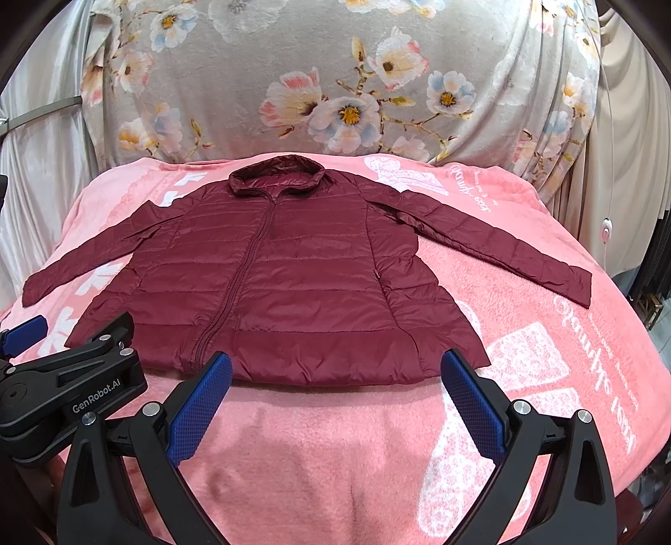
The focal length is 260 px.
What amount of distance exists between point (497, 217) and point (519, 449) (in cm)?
62.6

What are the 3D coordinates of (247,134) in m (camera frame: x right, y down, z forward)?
(-0.270, -0.445, 0.662)

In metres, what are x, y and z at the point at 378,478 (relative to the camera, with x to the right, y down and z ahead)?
(0.032, 0.153, 0.159)

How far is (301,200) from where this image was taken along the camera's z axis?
0.518 metres

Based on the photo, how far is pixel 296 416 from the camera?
200 mm

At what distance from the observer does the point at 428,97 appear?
591mm

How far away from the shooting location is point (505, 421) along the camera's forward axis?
0.200 ft

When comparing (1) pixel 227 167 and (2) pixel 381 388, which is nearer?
(2) pixel 381 388

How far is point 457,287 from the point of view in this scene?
33.2 centimetres

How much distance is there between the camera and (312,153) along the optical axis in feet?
2.460

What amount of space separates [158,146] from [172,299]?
72.3 centimetres

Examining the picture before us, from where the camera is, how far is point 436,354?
0.217 metres

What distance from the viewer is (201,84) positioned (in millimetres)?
502

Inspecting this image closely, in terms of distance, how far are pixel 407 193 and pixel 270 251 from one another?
0.338 m

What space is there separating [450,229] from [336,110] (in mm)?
487

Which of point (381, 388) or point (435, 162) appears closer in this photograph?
point (381, 388)

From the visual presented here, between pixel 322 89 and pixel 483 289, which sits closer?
pixel 483 289

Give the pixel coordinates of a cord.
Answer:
(605, 229)
